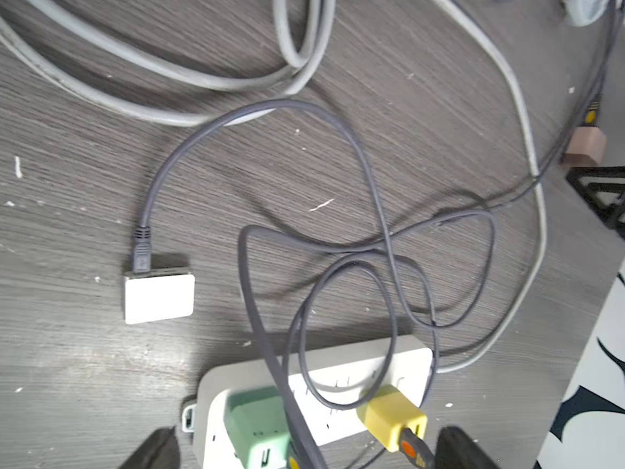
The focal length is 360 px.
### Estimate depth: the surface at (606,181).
About 42.9 cm from the camera.

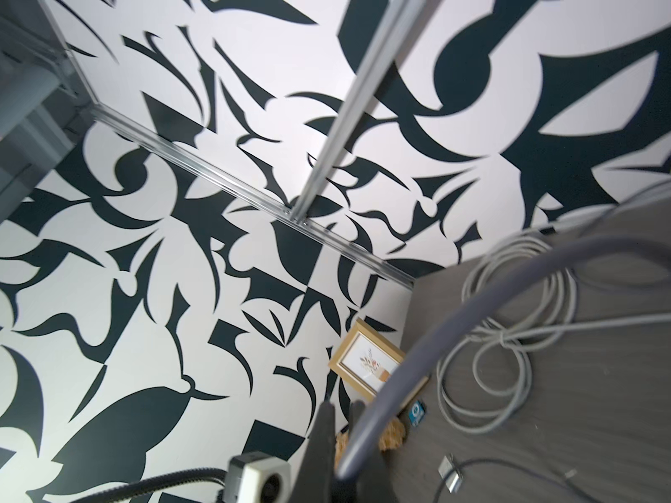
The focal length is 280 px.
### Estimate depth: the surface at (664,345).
About 29.4 cm from the camera.

